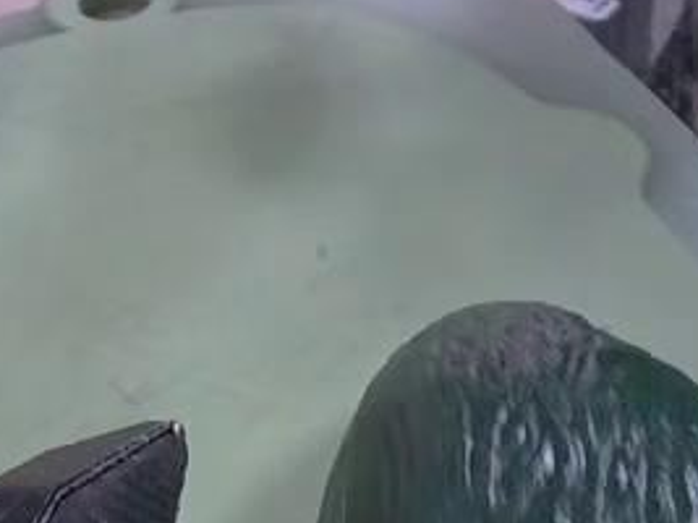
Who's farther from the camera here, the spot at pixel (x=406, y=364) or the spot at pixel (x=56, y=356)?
The spot at pixel (x=56, y=356).
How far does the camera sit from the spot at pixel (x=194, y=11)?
28.3 centimeters.
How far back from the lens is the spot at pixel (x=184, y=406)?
17.2 centimeters.
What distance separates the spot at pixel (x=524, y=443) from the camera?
9.3 centimeters.
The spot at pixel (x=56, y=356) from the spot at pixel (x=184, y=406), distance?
2.7 centimeters.
